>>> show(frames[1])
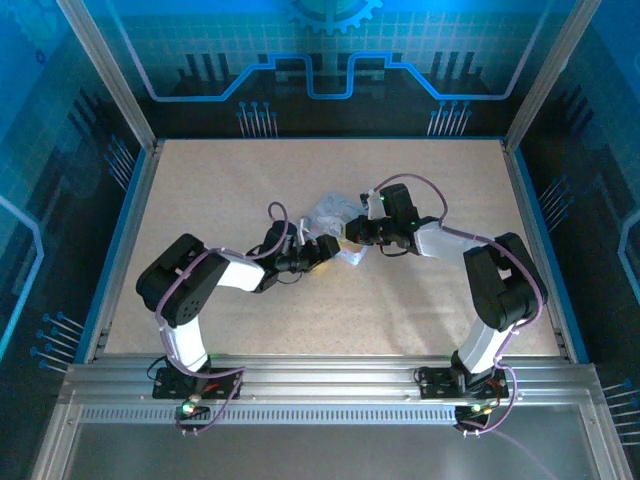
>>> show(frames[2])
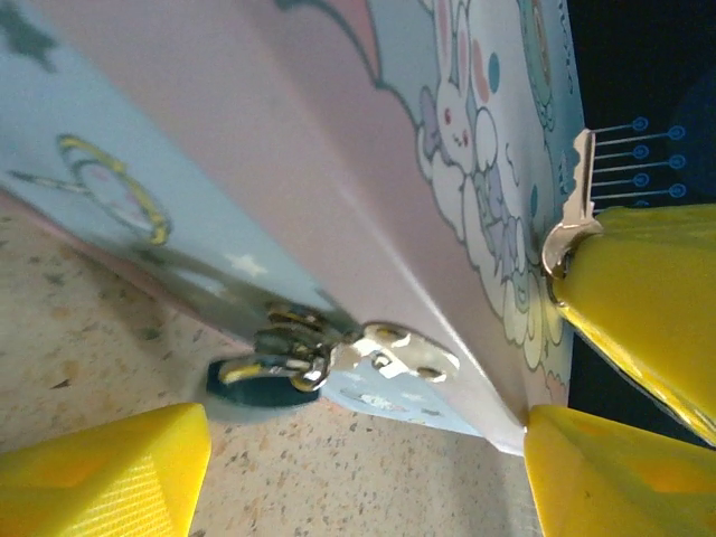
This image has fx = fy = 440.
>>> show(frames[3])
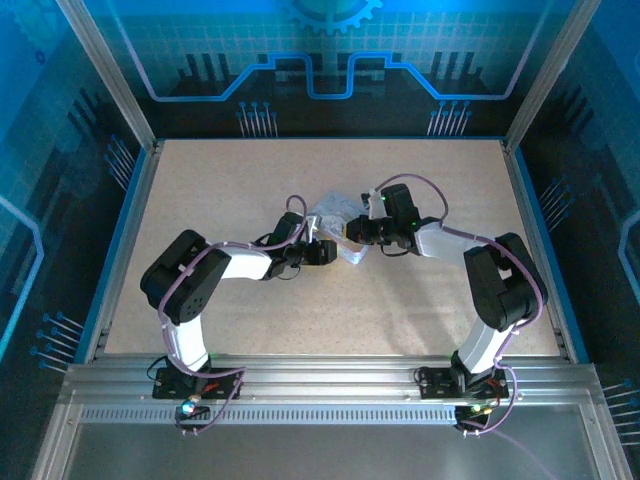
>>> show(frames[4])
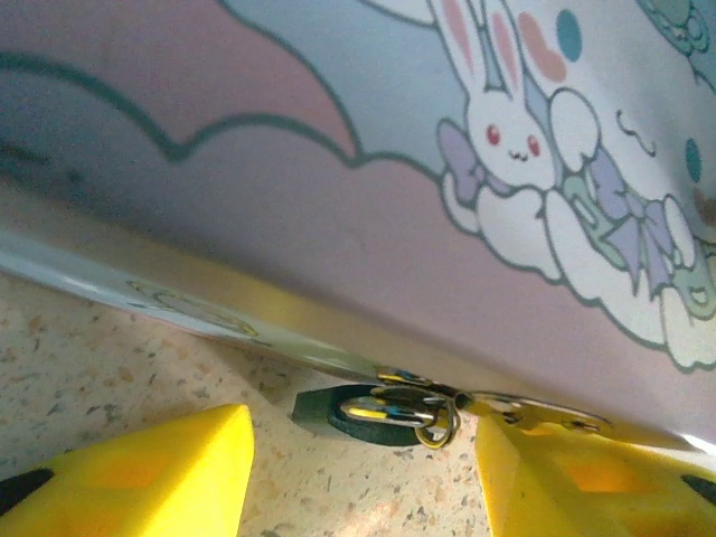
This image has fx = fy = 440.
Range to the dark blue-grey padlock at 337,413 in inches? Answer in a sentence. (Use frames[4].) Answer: It's 3.3 inches away.
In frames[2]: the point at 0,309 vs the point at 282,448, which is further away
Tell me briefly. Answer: Farther: the point at 282,448
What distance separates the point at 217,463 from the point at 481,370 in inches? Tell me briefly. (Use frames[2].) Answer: About 3.1 inches, straight-line.
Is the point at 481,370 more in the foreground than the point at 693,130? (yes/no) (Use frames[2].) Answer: yes
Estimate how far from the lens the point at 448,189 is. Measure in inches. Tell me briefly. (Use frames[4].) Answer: Close to 1.6 inches.
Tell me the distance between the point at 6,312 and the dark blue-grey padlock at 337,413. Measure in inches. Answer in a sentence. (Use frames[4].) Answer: It's about 2.5 inches.
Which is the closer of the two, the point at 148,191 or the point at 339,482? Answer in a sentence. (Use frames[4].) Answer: I'd say the point at 148,191.
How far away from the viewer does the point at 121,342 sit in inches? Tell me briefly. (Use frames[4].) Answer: 3.5 inches or so.
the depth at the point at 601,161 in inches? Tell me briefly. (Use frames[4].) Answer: 2.1 inches or so.
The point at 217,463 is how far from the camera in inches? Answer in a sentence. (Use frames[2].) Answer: I'd say 4.5 inches.
